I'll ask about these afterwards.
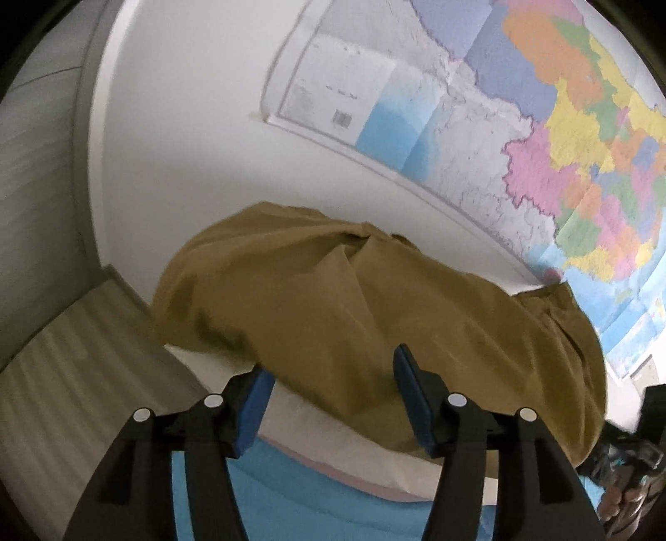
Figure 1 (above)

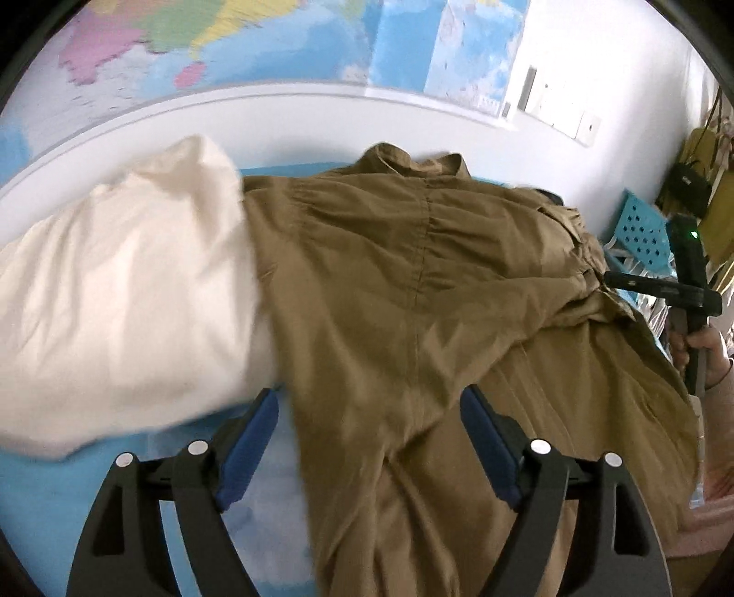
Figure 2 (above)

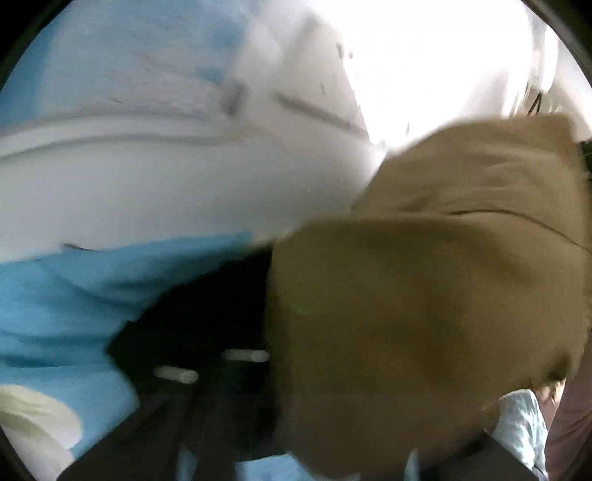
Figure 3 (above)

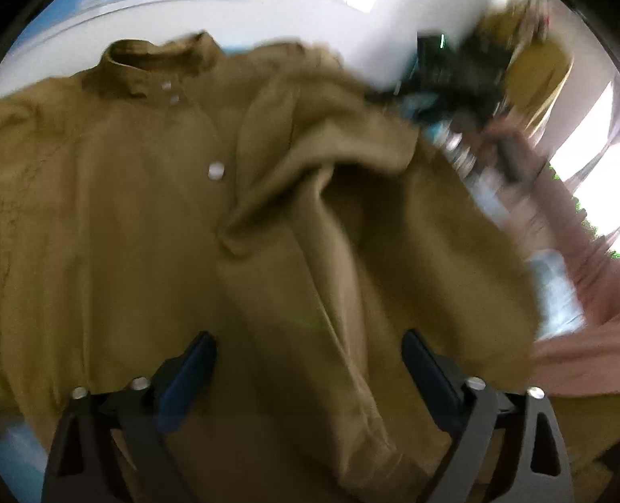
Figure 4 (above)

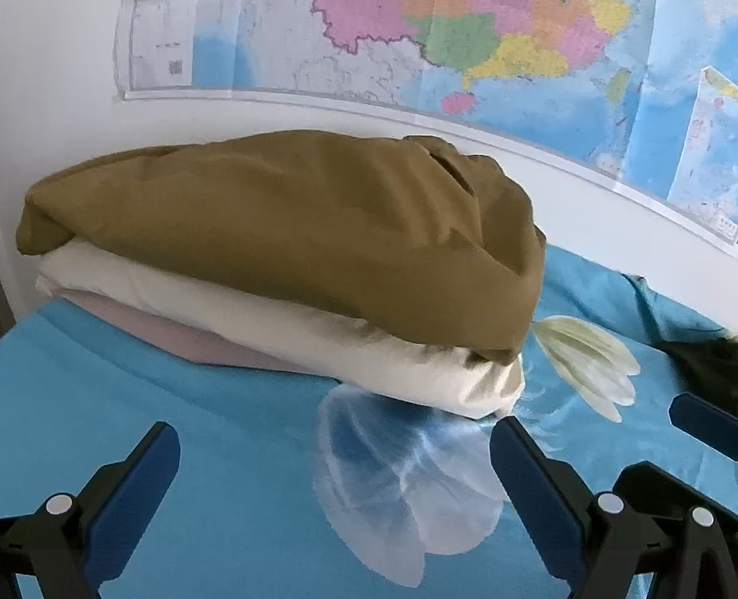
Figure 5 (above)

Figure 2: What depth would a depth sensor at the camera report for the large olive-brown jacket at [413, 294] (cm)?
Approx. 20.1 cm
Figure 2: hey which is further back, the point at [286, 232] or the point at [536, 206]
The point at [536, 206]
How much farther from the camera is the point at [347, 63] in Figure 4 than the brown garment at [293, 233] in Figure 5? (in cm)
25.9 cm
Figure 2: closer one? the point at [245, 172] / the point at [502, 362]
The point at [502, 362]
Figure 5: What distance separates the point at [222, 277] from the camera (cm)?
Approx. 22.2 cm
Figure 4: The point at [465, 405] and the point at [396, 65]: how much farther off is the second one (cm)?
Approx. 51.6 cm
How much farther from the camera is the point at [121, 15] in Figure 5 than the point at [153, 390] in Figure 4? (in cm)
30.2 cm
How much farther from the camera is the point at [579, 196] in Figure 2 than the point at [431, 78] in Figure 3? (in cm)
26.2 cm
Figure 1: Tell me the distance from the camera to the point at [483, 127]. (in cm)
Approx. 23.4 cm
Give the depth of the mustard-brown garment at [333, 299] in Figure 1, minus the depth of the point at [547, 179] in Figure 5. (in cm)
-23.6 cm
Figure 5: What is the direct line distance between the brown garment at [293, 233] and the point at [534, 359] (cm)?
Approx. 23.9 cm
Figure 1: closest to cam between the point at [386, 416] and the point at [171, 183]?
The point at [386, 416]
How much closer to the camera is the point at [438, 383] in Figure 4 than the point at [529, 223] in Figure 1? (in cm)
19.6 cm
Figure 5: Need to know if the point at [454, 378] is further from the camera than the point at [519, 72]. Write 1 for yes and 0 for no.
0
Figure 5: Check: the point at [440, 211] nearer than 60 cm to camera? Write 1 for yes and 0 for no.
1
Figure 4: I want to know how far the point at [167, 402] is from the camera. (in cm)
Approx. 6.0 cm
